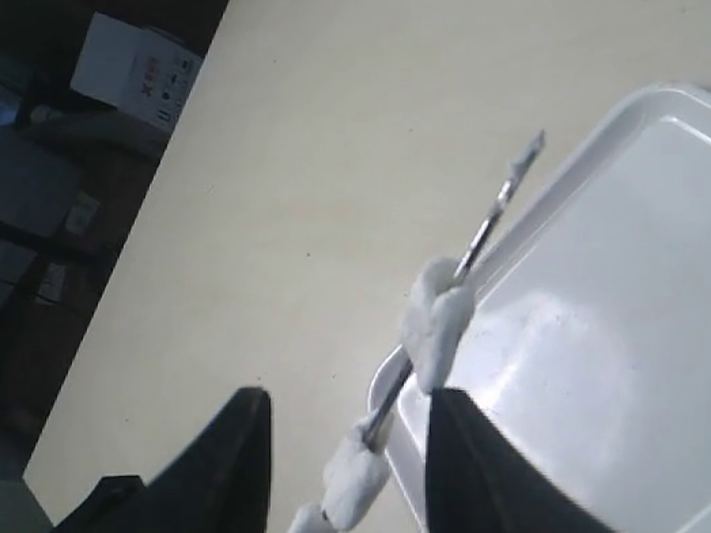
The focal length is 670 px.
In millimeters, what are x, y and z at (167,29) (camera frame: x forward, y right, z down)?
(1784, -499, -632)

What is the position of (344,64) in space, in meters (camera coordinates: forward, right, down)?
(0.627, -0.010, -0.189)

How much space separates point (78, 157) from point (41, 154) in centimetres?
9.8

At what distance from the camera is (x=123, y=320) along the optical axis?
2.612ft

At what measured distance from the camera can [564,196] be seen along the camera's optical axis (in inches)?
14.75

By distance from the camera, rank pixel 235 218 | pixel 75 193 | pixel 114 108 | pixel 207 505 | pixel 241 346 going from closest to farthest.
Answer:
pixel 207 505 → pixel 241 346 → pixel 235 218 → pixel 114 108 → pixel 75 193

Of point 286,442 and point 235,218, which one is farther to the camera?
point 235,218

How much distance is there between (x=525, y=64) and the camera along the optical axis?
1.461ft

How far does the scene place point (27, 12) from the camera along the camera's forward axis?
5.783 feet

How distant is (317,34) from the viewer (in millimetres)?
696

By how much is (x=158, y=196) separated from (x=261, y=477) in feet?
2.65

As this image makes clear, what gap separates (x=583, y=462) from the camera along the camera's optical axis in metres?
0.31

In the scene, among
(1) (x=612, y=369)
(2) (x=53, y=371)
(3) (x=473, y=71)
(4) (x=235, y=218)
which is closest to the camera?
(1) (x=612, y=369)

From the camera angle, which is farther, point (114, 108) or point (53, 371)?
point (53, 371)

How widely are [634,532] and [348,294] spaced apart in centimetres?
25.8

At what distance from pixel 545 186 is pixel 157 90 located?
1445 millimetres

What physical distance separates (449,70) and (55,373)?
5.227 feet

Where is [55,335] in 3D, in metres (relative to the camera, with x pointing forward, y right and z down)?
(1.768, -0.787, 0.180)

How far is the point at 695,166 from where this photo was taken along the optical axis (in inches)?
12.86

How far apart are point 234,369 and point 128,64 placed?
1245mm

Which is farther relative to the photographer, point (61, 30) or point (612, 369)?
point (61, 30)

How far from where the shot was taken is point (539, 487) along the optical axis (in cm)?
8.5

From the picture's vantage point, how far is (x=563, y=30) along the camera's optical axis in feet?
1.41
